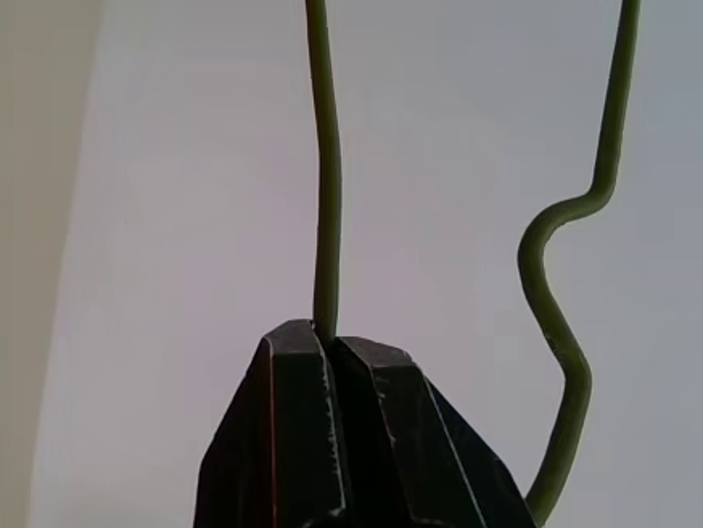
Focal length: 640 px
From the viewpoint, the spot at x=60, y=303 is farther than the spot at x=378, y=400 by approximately 50.4cm.
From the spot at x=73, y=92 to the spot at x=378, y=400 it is 55.5cm.
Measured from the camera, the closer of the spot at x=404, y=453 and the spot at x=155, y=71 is the spot at x=404, y=453.
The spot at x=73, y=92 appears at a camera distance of 53.9cm.
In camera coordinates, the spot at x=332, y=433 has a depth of 6.5cm.
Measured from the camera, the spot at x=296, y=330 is 8.8cm away.
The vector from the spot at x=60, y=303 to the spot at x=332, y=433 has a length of 57.7cm.
